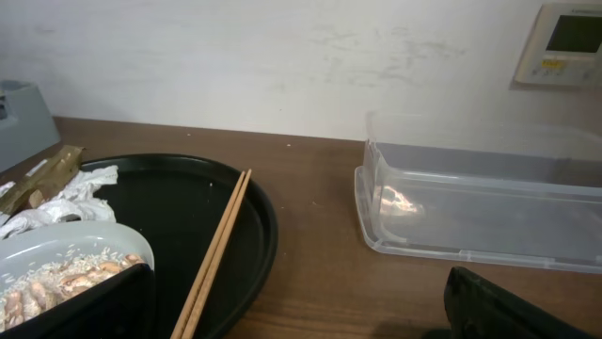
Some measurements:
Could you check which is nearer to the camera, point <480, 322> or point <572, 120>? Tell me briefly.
Between point <480, 322> and point <572, 120>, the one closer to the camera is point <480, 322>.
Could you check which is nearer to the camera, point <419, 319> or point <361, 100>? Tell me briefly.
Between point <419, 319> and point <361, 100>, the one closer to the camera is point <419, 319>.
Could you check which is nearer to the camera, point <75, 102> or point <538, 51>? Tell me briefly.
Between point <75, 102> and point <538, 51>, the one closer to the camera is point <538, 51>.
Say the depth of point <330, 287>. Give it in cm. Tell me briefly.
The camera is separated from point <330, 287> by 30 centimetres.
